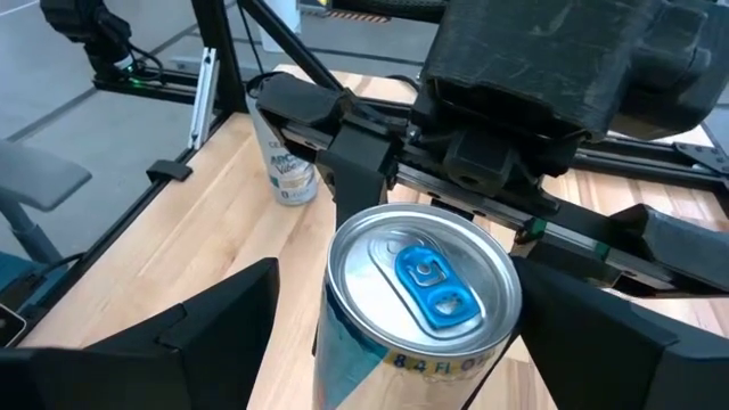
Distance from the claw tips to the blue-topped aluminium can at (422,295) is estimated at 2 cm.
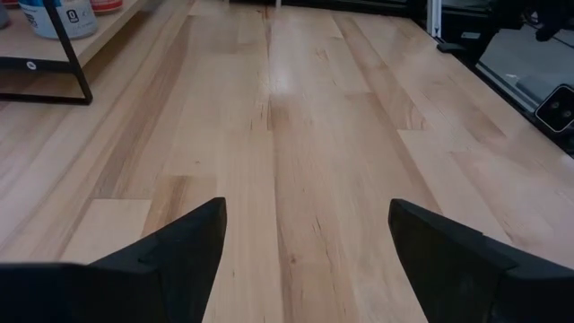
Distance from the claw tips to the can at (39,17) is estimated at 33 cm.
